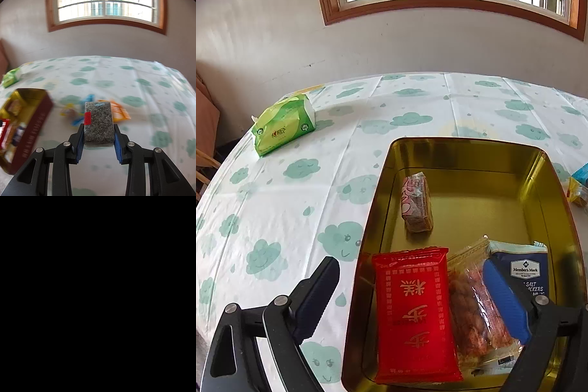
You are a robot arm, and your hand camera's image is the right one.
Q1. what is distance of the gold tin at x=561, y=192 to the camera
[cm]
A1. 13.6

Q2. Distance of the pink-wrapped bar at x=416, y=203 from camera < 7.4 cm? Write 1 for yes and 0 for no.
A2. 0

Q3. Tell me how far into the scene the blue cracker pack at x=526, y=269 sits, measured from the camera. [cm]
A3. 13.3

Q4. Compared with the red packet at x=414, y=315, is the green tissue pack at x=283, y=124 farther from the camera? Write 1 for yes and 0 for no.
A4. 1

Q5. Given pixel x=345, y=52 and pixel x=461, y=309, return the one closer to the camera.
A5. pixel x=461, y=309

